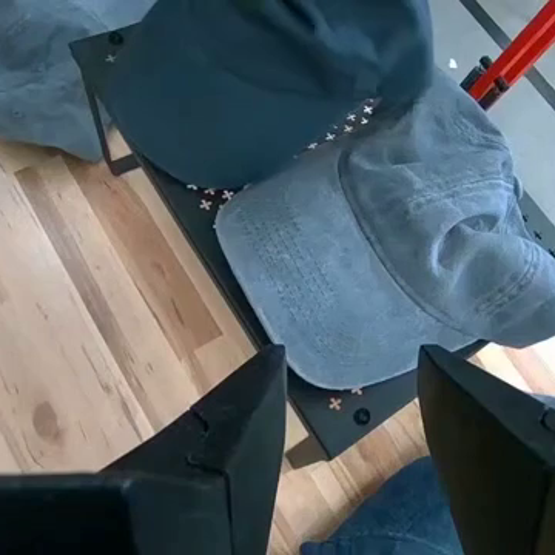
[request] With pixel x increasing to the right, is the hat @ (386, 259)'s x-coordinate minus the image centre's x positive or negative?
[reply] Positive
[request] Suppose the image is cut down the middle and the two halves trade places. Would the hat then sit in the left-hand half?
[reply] Yes
